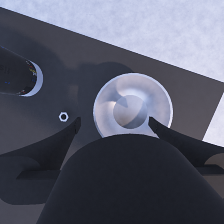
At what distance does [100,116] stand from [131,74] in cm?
7.9

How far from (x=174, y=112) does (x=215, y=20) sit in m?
1.028

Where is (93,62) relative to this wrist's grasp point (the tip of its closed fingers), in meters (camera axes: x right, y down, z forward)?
(-0.038, -0.103, 0.048)

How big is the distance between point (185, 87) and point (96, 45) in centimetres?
17.4

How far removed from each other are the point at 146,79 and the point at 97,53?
10.6 centimetres

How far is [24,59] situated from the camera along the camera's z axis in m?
0.185

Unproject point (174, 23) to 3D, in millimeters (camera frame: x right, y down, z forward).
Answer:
(439, -619, 784)

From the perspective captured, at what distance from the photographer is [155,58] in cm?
80.3

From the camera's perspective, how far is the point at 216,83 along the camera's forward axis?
7.34 inches

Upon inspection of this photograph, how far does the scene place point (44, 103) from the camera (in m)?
0.217

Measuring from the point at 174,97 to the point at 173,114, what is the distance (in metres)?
0.029

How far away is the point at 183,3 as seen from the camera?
775mm

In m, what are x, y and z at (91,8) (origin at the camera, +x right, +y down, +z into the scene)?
(-0.151, -0.771, 0.836)

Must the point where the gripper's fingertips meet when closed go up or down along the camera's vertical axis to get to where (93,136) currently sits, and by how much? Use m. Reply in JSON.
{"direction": "down", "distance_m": 0.034}

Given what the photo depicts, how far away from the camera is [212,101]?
0.616ft

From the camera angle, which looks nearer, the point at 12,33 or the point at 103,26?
the point at 12,33

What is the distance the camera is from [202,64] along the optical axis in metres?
0.774

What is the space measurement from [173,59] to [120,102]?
811mm

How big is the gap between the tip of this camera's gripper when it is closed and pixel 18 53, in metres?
0.235

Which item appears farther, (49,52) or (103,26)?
(103,26)

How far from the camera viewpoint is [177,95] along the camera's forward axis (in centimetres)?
19.3

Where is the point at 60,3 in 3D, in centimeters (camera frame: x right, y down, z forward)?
(-39.5, -83.7, 85.8)

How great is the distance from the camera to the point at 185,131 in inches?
7.61
